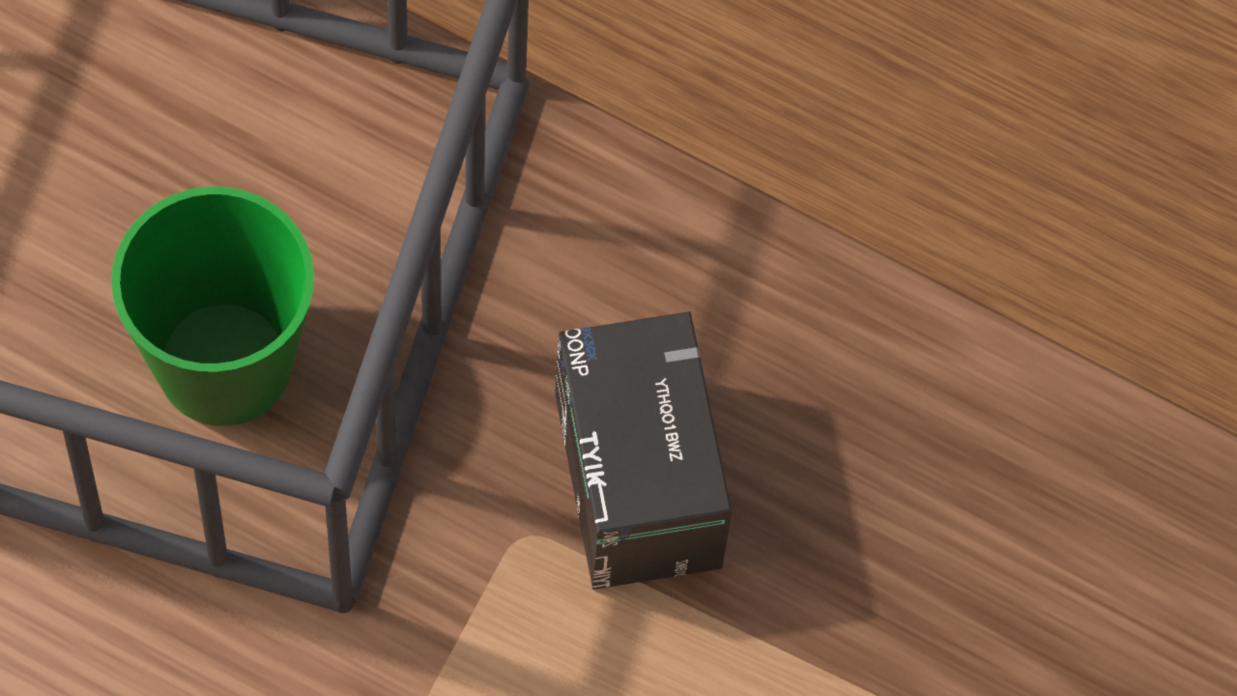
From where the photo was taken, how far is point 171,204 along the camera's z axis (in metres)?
1.470

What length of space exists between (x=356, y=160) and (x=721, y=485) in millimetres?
209

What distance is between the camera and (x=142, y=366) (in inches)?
60.22

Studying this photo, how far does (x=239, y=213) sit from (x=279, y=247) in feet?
0.062

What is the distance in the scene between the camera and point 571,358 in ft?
4.824

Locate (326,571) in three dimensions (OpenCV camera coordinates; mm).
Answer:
(-105, 80, 1502)

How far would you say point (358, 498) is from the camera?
1513 mm

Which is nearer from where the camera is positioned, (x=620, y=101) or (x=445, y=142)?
(x=445, y=142)

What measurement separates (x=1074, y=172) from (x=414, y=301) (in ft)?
3.338

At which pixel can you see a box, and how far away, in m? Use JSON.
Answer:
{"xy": [642, 449], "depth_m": 1.458}

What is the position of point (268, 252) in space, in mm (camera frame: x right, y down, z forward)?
(-125, -34, 1494)

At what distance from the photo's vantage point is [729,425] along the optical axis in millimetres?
1529

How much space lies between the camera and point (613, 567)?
148.3cm

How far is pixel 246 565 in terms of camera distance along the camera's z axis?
1488 mm

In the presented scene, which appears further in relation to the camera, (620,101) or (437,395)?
(620,101)

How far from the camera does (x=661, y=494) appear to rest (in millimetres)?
1452

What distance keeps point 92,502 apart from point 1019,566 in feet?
1.091

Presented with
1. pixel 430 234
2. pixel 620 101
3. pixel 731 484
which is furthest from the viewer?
pixel 620 101
